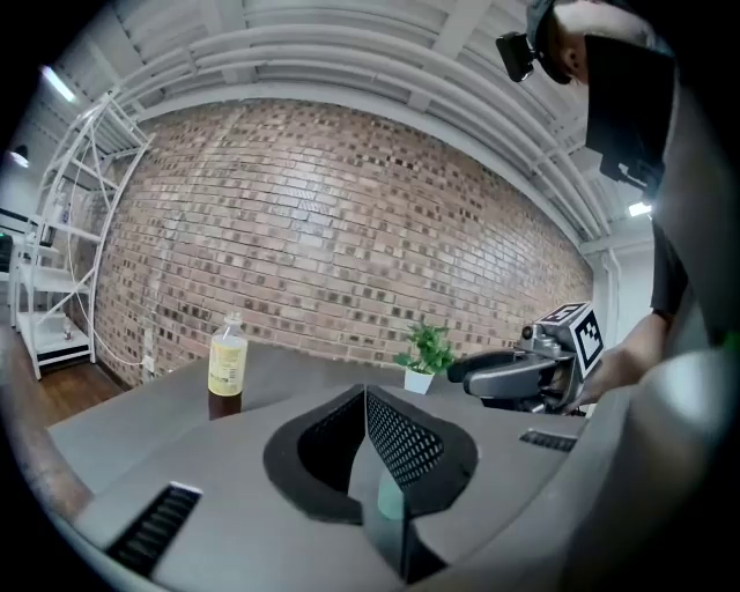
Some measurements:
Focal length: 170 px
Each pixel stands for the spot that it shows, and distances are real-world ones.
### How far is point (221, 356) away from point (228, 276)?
I'd say 708mm.

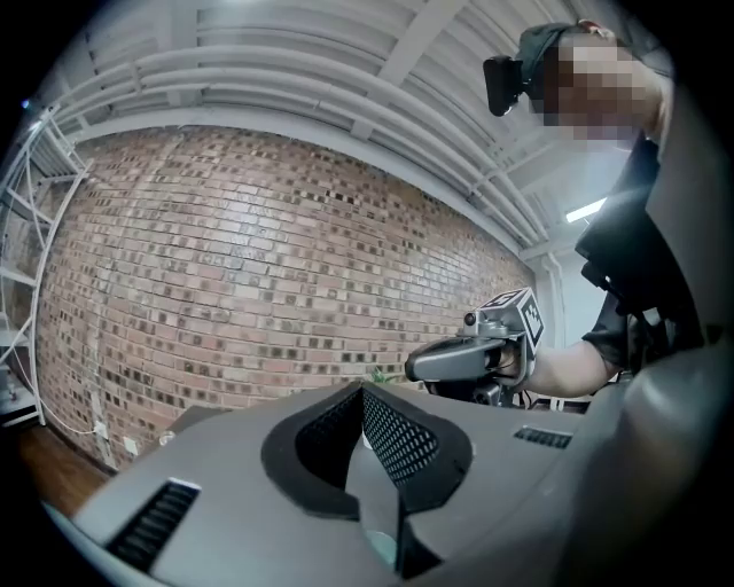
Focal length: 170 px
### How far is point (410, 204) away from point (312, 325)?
I'd say 1090mm.

